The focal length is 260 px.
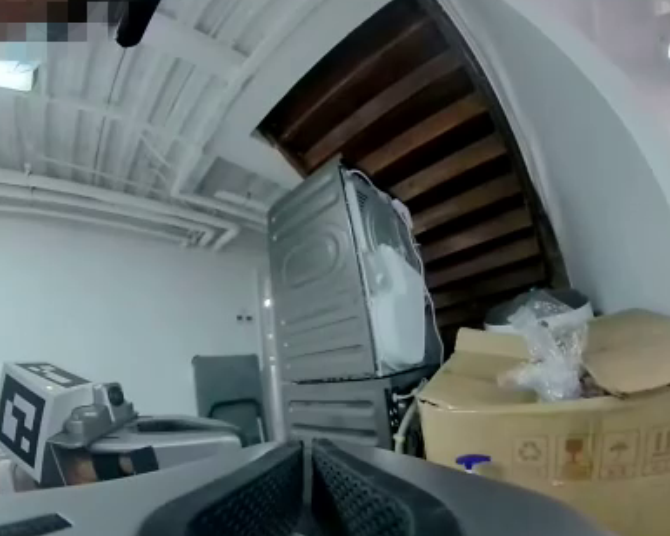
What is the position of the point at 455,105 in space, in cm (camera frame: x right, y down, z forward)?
(69.7, -95.8, 137.9)

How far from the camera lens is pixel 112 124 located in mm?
1357

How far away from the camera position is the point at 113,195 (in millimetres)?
1638

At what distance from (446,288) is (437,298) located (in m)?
0.12

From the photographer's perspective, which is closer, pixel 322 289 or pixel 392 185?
pixel 322 289

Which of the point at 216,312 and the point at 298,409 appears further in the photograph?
the point at 216,312

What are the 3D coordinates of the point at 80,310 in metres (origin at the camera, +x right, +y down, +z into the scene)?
(-1.984, 0.266, 1.519)

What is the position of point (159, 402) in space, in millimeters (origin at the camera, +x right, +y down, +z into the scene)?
(-1415, 1052, 1667)

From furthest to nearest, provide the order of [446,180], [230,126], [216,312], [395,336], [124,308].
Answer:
[216,312] → [124,308] → [446,180] → [230,126] → [395,336]

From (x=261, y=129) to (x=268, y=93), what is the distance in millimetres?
332

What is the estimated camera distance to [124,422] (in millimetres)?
164

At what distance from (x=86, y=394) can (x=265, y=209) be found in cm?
219.0

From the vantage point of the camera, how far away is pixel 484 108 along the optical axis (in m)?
1.28

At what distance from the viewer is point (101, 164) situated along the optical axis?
1.59m

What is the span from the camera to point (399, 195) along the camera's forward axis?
1779 millimetres

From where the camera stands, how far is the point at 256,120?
147.1cm

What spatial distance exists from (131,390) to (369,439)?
1948mm

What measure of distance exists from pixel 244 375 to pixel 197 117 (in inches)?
81.01

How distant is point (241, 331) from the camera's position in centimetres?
242.9

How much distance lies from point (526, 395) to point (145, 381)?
7.726ft

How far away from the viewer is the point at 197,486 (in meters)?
0.05

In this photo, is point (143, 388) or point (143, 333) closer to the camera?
point (143, 388)

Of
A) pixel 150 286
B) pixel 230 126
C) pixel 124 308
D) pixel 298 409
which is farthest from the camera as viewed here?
pixel 150 286
